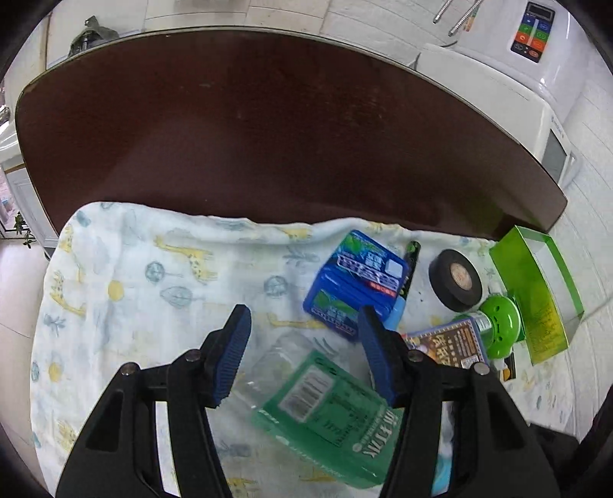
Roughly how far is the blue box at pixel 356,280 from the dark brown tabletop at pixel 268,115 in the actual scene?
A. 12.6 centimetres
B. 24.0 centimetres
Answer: A.
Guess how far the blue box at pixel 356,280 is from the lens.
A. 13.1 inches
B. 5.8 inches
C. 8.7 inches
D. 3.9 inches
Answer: B.
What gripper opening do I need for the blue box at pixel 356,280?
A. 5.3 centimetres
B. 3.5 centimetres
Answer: A.
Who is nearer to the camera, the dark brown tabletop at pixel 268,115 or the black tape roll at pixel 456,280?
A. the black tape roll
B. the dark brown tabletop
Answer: B.
